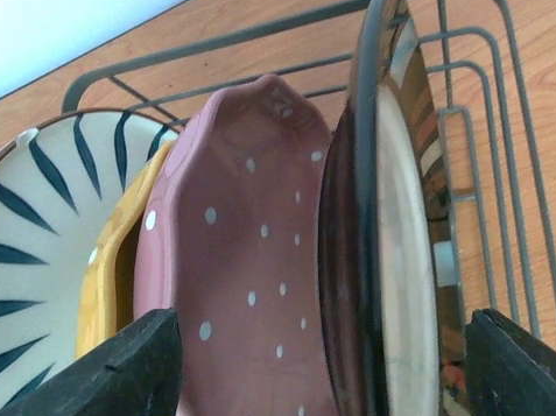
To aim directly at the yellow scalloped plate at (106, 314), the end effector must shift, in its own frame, down.
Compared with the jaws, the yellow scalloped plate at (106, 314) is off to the left.
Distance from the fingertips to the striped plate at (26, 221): 0.17 metres.
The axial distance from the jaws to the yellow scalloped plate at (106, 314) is 0.04 metres.
